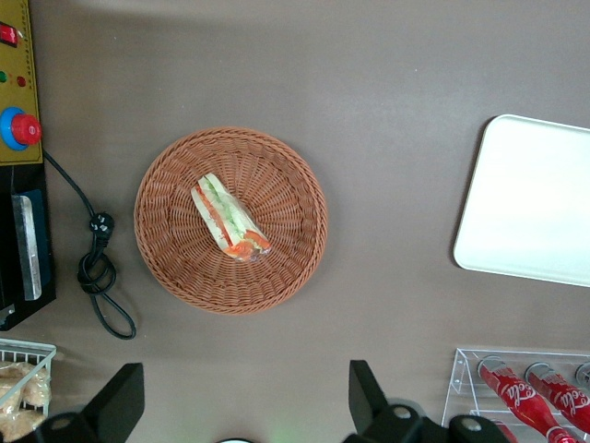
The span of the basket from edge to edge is 291 mm.
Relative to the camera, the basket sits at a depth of 552 mm.
